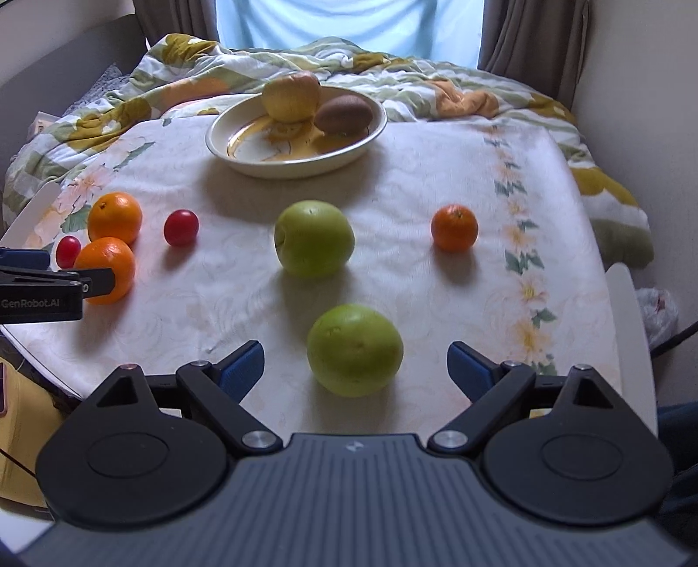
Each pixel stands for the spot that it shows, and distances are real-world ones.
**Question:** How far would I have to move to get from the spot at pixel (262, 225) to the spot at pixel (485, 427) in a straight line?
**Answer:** My estimate is 24.1 centimeters.

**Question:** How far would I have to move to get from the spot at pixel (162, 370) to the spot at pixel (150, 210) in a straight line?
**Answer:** My estimate is 18.1 centimeters.

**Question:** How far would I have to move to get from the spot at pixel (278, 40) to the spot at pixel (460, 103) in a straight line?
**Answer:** My estimate is 110.7 centimeters.

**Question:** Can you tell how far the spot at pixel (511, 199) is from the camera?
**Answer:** That's 28.8 centimeters.

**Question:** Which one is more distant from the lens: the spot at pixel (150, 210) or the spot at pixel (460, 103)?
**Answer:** That's the spot at pixel (460, 103).

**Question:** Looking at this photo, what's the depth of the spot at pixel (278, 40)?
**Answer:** Around 132.5 centimeters.

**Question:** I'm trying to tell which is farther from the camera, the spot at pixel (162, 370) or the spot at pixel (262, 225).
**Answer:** The spot at pixel (262, 225) is further.

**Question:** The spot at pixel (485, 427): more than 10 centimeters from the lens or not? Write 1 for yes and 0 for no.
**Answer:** 0

